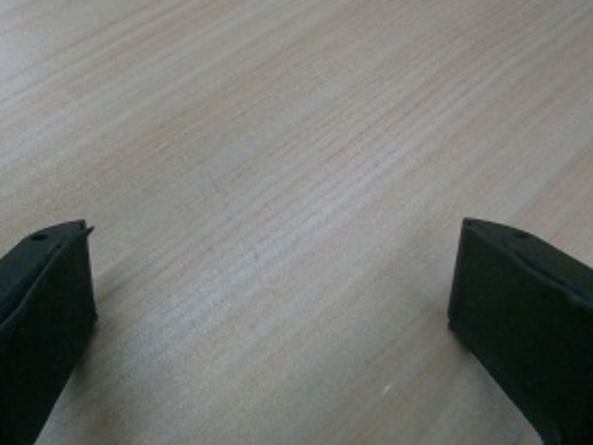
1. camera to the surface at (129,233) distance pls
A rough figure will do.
Approximately 11 cm.
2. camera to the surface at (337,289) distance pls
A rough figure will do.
Approximately 11 cm.
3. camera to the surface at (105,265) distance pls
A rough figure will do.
Approximately 11 cm.
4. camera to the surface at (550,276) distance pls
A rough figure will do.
Approximately 7 cm.
